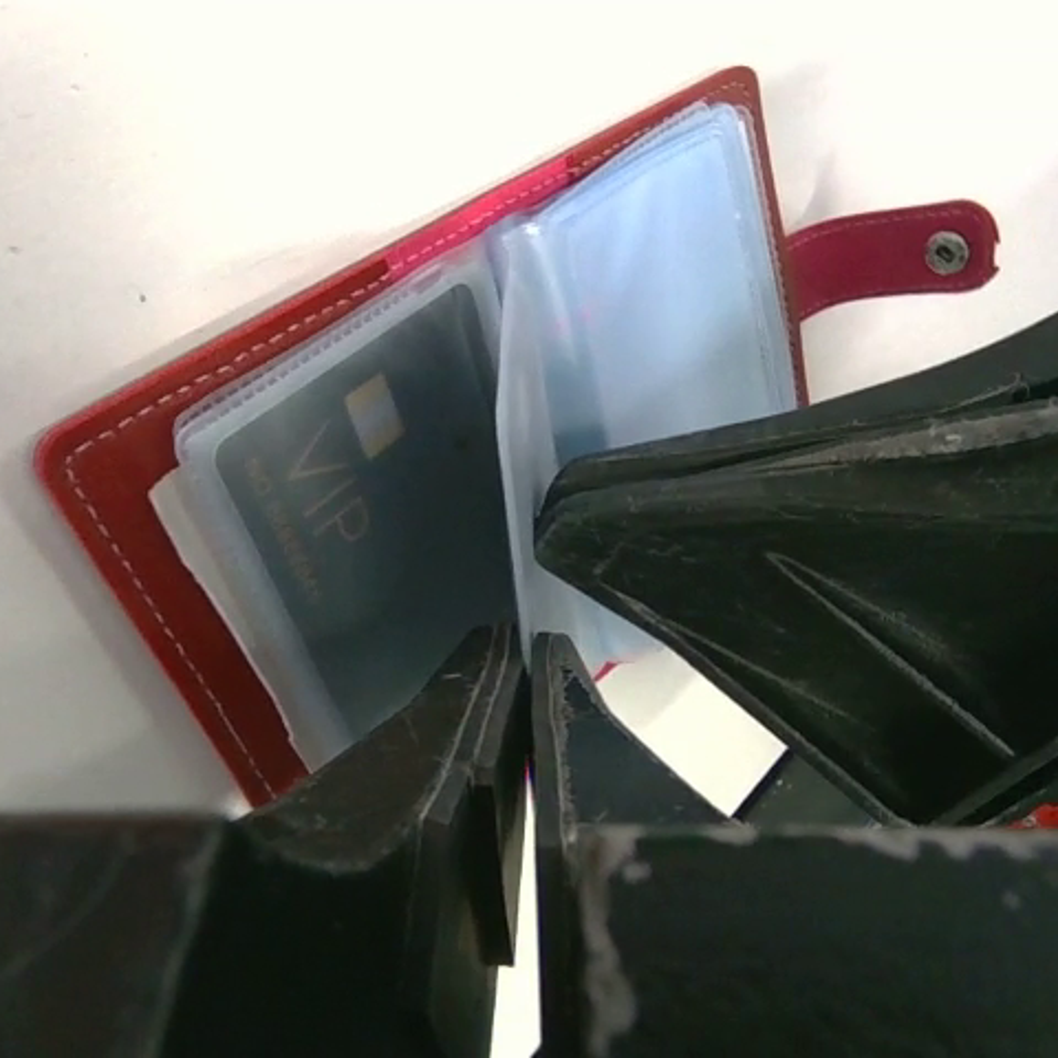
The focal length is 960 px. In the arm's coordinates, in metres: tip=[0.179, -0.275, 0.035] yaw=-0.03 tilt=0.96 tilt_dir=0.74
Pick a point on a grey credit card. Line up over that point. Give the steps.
Grey credit card: at (362, 468)
Going straight down, the gripper lands at: (439, 609)
Offset right in the picture ≈ -0.014 m
Offset up in the picture ≈ 0.028 m
Picture right, in the arm's axes = (cos(yaw), sin(yaw)) = (cos(-0.03), sin(-0.03)) = (1.000, -0.030)
Picture up, in the arm's axes = (-sin(yaw), cos(yaw)) = (0.030, 1.000)
Move = offset right * picture right + offset up * picture up = -0.014 * (1.000, -0.030) + 0.028 * (0.030, 1.000) = (-0.013, 0.028) m
Target = tip + move = (0.179, -0.275) + (-0.013, 0.028) = (0.166, -0.247) m
Distance to move = sqrt((-0.013)^2 + 0.028^2) = 0.031 m
Lined up already (within 0.02 m)? 0.031 >= 0.02, so no
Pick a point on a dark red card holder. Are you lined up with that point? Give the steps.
Dark red card holder: at (854, 258)
Going straight down, the gripper lands at: (439, 609)
Offset right in the picture ≈ 0.117 m
Offset up in the picture ≈ 0.059 m
Picture right, in the arm's axes = (cos(yaw), sin(yaw)) = (cos(-0.03), sin(-0.03)) = (1.000, -0.030)
Picture up, in the arm's axes = (-sin(yaw), cos(yaw)) = (0.030, 1.000)
Move = offset right * picture right + offset up * picture up = 0.117 * (1.000, -0.030) + 0.059 * (0.030, 1.000) = (0.119, 0.055) m
Target = tip + move = (0.179, -0.275) + (0.119, 0.055) = (0.298, -0.220) m
Distance to move = sqrt(0.119^2 + 0.055^2) = 0.131 m
Lined up (within 0.02 m)? 0.131 >= 0.02, so no
